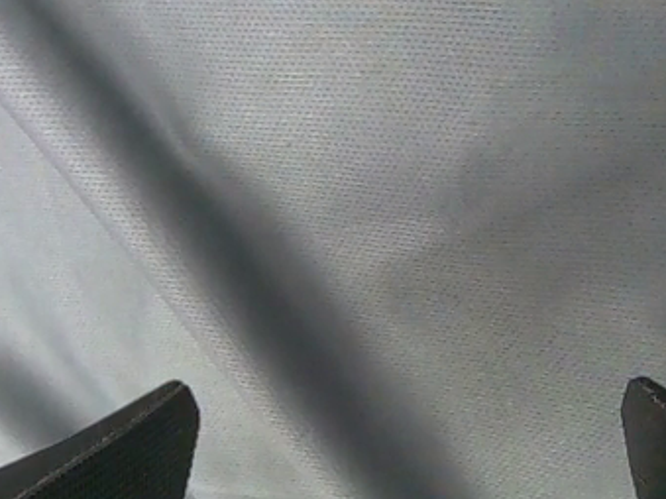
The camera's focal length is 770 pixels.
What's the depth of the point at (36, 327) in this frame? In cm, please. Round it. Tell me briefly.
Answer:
Roughly 25 cm from the viewpoint.
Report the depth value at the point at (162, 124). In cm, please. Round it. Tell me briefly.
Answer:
Close to 20 cm.
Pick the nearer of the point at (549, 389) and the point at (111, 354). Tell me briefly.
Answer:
Should be the point at (549, 389).
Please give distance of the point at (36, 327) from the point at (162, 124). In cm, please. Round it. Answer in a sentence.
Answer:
They're about 9 cm apart.
